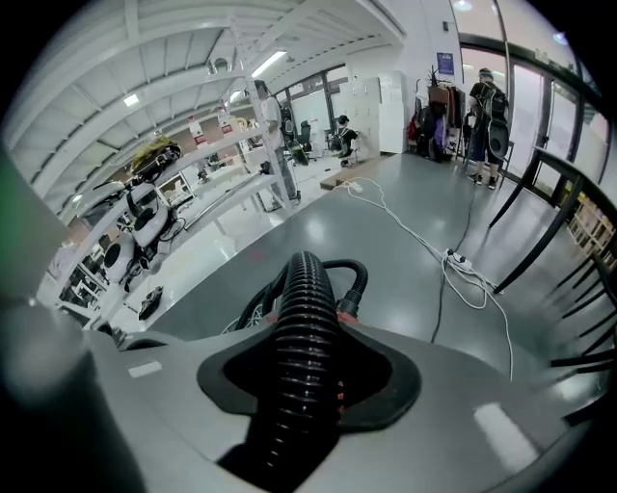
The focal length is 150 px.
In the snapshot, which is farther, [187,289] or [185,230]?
[187,289]

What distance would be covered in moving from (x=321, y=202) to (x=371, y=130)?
2661 mm

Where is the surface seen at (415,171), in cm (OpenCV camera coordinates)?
(145.0, -105.6, 156.4)

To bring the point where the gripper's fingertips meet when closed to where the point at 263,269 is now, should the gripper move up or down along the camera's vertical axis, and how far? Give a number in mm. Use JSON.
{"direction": "down", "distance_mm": 68}

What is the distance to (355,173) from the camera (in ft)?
6.28

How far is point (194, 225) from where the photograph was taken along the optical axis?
0.78 metres

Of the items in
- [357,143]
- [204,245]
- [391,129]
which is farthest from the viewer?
[357,143]

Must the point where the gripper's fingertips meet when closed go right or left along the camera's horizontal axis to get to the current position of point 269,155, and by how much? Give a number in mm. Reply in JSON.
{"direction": "left", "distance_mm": 265}

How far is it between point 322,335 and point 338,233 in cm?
94.8

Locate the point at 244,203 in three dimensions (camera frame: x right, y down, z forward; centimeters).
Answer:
(-106.5, -79.2, 230.9)

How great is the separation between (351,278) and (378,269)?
0.16 m

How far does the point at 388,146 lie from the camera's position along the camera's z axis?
2.40m

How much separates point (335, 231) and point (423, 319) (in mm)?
739

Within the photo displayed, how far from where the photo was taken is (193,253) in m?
1.43

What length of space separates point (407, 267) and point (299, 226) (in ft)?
2.62

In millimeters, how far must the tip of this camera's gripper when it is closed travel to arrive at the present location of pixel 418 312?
708

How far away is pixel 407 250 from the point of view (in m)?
0.78

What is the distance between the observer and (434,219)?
2.974ft

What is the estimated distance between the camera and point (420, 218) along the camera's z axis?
0.94 m

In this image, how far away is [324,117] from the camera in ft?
11.37

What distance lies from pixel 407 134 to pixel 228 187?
333.6 cm

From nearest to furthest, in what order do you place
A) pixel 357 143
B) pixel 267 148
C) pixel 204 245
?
pixel 267 148 → pixel 204 245 → pixel 357 143

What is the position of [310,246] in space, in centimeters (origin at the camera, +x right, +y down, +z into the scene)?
(2.5, -2.7, 96.6)

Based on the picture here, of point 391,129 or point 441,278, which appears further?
point 391,129

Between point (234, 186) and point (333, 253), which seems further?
point (234, 186)

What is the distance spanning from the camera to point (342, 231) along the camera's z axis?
1003 millimetres

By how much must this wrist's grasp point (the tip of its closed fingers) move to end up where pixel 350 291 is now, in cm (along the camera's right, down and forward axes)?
(13.5, 6.9, 30.8)
